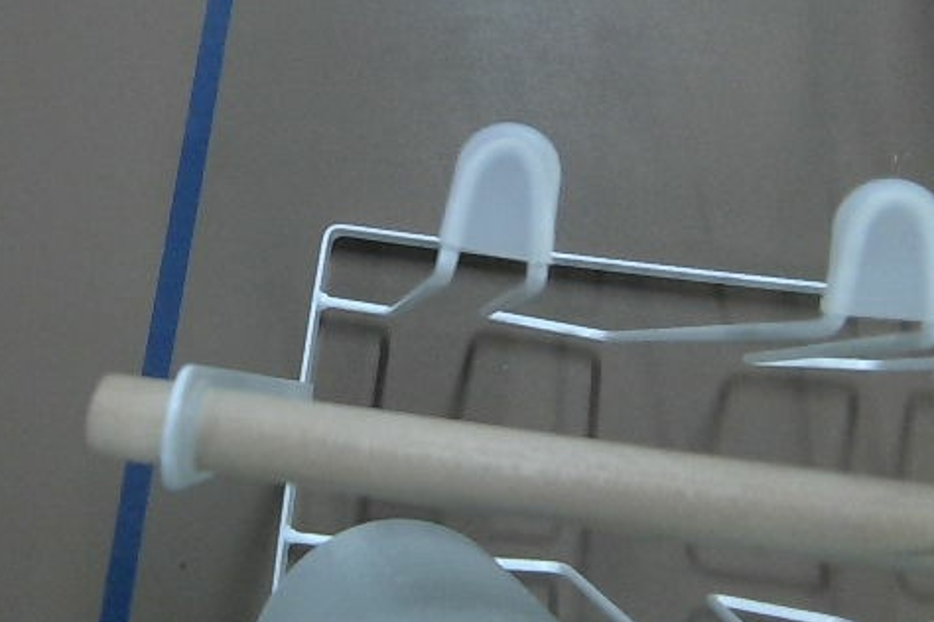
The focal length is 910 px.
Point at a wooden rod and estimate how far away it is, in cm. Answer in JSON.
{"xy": [369, 451], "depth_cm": 14.3}
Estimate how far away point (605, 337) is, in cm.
31.1
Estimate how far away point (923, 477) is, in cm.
29.8
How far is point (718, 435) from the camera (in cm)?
30.4
